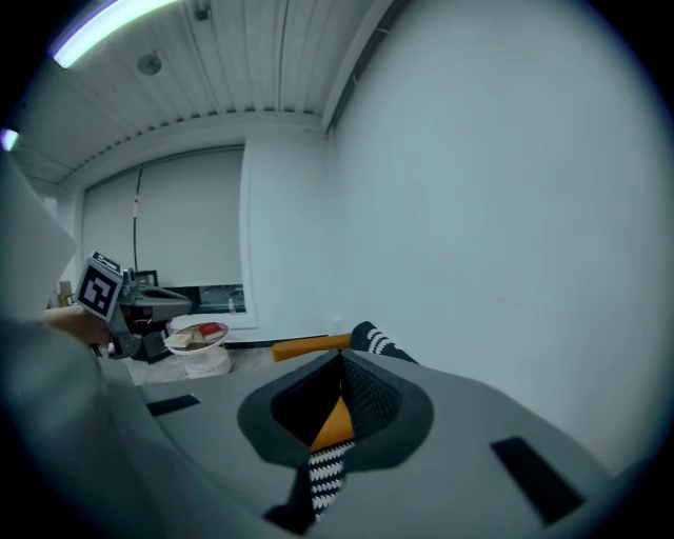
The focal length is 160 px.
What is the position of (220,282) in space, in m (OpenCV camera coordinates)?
(-1.427, 0.145, 1.625)

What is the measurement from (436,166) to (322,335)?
1909 mm

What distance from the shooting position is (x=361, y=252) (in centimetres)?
110.7

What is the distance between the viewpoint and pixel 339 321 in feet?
5.337

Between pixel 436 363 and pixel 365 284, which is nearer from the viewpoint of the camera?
pixel 436 363

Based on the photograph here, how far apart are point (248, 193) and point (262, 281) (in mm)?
989

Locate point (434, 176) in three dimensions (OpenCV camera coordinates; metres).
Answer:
(0.346, -0.348, 0.487)

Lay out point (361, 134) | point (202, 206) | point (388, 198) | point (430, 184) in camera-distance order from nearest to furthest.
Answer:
point (430, 184), point (388, 198), point (361, 134), point (202, 206)

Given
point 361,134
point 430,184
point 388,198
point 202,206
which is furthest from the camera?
point 202,206

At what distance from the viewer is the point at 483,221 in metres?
0.343

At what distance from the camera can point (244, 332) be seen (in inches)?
63.51

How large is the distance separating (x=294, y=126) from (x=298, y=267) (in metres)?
1.728

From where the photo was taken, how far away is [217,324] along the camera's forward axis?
1.252 metres

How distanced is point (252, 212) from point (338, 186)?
3.141ft

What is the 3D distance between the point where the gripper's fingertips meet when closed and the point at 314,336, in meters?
1.911

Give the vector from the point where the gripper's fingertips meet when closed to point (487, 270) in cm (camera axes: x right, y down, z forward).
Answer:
(41.0, -5.4, 24.1)

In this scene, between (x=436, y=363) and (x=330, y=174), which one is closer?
(x=436, y=363)

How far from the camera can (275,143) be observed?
149.7cm

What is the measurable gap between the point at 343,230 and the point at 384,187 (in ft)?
2.172

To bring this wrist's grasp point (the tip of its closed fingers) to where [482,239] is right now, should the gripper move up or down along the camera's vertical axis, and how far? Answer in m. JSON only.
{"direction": "up", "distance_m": 0.140}

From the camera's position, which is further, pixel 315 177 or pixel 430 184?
pixel 315 177

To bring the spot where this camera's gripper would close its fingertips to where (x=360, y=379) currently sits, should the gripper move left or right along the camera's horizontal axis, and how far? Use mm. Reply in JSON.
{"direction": "right", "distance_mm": 19}

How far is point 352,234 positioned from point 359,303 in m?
0.547

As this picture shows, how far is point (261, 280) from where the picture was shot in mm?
1619

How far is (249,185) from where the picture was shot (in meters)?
1.484

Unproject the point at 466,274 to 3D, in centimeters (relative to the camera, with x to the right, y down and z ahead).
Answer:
(38.3, 1.2, 41.4)

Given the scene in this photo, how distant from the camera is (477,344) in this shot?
14.16 inches
